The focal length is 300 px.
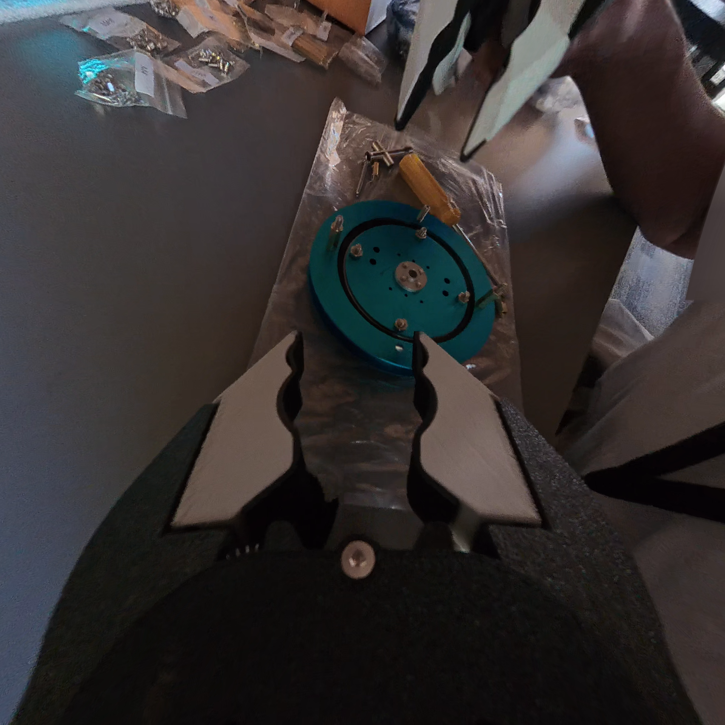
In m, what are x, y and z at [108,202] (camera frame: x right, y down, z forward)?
(-0.141, -0.089, 0.169)

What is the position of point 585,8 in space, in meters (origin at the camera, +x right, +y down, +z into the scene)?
(0.105, -0.167, 0.144)

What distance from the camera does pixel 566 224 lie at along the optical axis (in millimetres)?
312

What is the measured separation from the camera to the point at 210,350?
0.517 ft

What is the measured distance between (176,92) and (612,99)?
0.358 m

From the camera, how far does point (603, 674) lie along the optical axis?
40 millimetres

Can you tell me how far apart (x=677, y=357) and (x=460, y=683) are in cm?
31.7

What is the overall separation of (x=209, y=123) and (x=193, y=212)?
82 mm

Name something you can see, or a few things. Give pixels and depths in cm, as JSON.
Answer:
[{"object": "work table", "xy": [156, 275], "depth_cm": 16.3}, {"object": "yellow-handled screwdriver", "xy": [428, 184], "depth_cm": 24.2}, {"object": "teal disc", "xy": [400, 286], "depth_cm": 17.9}]

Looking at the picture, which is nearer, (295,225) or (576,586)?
(576,586)

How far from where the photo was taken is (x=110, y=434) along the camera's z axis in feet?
0.433

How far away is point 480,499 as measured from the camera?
6.5 centimetres

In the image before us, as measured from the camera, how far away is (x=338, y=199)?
224 millimetres

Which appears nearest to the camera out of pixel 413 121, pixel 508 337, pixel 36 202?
pixel 36 202

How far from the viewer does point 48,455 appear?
0.123 m

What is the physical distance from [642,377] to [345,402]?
27.3cm

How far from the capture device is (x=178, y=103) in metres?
0.208

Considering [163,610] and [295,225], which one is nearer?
[163,610]
